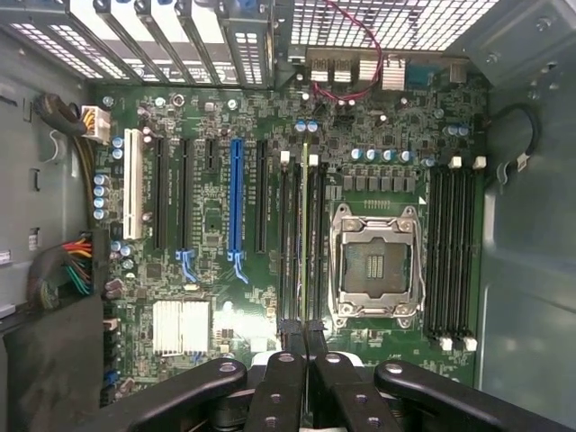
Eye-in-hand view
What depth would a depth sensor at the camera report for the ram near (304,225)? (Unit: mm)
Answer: Around 288mm
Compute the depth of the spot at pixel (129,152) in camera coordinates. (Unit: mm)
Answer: Around 275mm
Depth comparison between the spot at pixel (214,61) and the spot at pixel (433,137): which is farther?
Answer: The spot at pixel (433,137)
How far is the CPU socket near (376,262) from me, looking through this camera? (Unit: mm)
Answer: Around 296mm
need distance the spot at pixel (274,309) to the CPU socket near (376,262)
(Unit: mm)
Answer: Around 94mm
